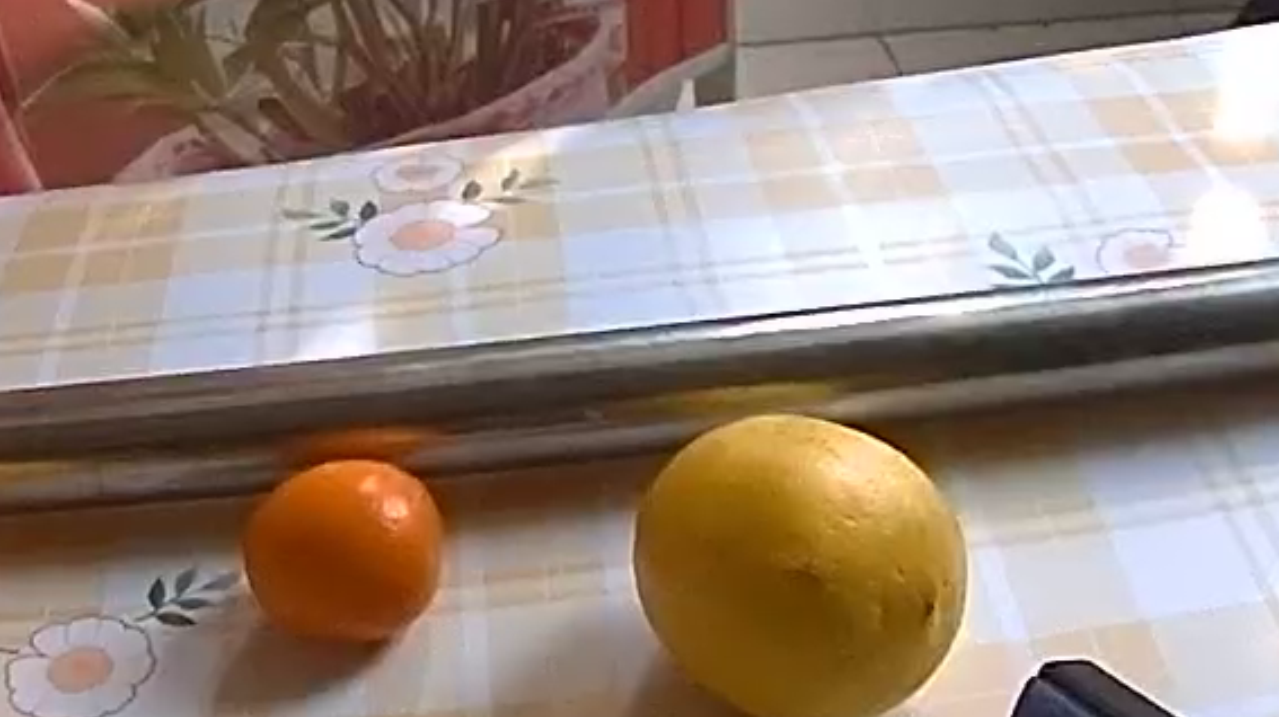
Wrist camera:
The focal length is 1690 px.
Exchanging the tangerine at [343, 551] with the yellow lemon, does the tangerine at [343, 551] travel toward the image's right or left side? right
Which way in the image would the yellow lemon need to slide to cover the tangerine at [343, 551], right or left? left
